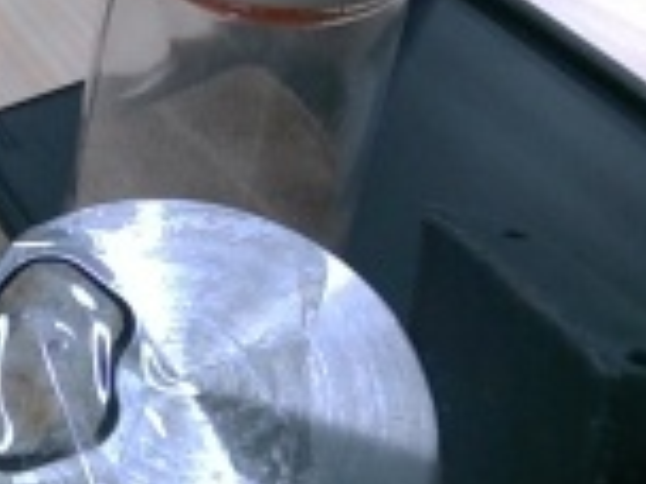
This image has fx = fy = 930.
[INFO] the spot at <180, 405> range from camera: 7 cm
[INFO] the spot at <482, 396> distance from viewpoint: 8 cm
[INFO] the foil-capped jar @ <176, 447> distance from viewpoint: 6 cm
